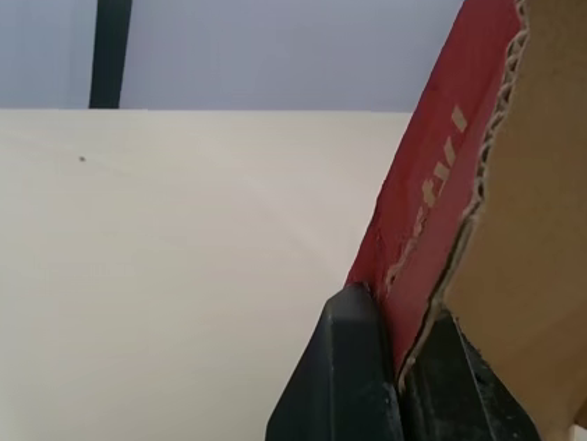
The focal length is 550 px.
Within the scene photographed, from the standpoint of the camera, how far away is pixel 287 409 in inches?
2.53

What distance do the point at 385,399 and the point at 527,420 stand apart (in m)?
0.017

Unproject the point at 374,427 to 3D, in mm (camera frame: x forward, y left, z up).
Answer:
(59, -9, -22)

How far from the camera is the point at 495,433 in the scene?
2.35 inches

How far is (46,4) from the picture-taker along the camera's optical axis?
600 millimetres

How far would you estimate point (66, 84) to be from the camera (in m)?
0.663

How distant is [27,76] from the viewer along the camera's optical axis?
0.634m

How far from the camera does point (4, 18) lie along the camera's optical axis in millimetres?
587

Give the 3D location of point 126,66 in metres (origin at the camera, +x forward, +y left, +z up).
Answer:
(0.691, 0.200, 0.185)

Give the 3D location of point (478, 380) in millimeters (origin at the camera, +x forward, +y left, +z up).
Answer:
(66, -23, -19)

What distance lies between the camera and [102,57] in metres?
0.668

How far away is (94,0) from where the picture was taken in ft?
2.047

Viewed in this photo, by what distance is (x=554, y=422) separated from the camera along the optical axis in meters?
0.258
